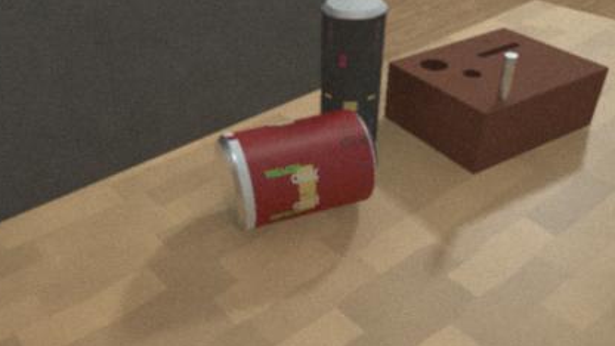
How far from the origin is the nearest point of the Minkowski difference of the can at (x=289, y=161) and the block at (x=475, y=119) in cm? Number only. 9.1
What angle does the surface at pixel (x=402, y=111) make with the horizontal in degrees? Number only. 90
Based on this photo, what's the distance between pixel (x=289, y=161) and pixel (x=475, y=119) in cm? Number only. 17.1
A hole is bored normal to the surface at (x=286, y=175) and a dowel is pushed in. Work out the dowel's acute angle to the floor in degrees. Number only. 32
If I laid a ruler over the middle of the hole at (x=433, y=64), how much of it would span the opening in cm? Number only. 2.6
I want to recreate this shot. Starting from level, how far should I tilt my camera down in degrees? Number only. 35
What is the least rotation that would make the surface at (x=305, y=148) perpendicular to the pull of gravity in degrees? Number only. 34
